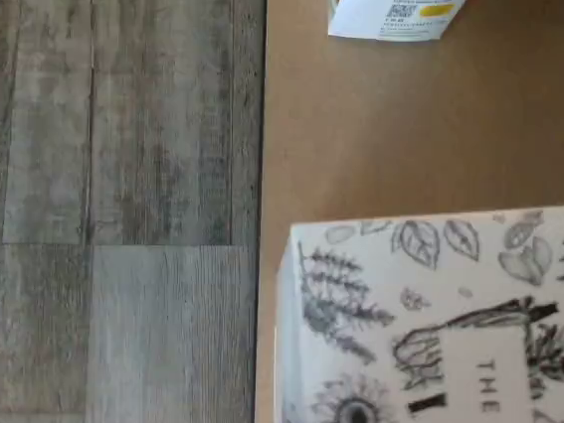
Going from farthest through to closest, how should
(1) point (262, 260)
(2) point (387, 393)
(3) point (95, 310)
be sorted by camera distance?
(3) point (95, 310), (1) point (262, 260), (2) point (387, 393)

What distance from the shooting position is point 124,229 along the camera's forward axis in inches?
14.31

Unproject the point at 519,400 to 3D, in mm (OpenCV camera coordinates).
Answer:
(41, 33, 104)

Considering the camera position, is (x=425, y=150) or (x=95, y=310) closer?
(x=425, y=150)

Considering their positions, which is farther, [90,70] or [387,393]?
[90,70]

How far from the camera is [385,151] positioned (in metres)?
0.30

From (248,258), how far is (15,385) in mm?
151

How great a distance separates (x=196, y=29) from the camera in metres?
0.39

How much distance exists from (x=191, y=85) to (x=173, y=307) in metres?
0.14

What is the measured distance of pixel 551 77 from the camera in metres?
0.31

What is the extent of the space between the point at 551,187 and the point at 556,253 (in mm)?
211

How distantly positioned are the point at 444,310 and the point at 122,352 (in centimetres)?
28.0

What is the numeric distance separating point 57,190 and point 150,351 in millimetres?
113

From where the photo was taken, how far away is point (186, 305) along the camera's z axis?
35.8 centimetres

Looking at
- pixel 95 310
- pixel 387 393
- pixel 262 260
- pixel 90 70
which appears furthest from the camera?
pixel 90 70

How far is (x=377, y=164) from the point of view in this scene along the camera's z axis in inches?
11.84

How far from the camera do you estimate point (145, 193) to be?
0.37 metres

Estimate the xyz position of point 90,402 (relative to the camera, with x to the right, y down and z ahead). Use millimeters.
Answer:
(-110, 110, 346)

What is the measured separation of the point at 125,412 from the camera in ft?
1.14

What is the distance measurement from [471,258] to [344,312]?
25 mm

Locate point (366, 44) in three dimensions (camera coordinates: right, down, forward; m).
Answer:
(0.044, -0.086, 0.311)

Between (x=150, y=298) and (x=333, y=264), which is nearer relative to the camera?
(x=333, y=264)

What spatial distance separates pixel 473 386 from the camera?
4.12 inches
